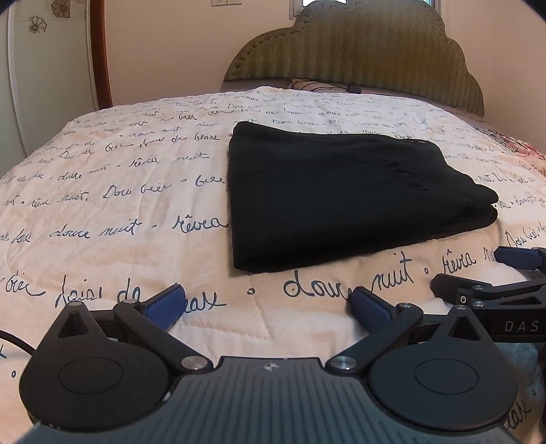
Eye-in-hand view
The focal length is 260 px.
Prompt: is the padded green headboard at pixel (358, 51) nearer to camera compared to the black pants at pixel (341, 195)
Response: No.

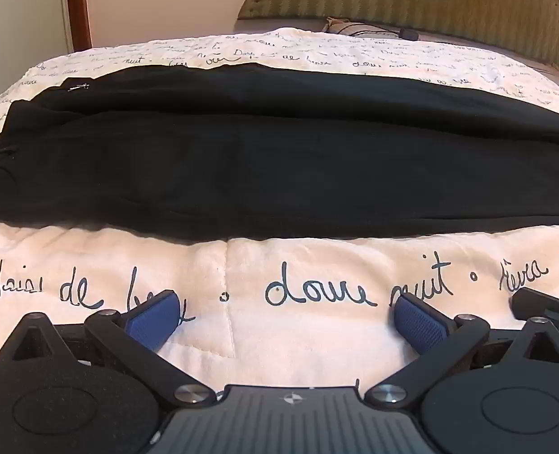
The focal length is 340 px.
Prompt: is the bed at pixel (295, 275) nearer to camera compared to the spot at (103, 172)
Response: Yes.

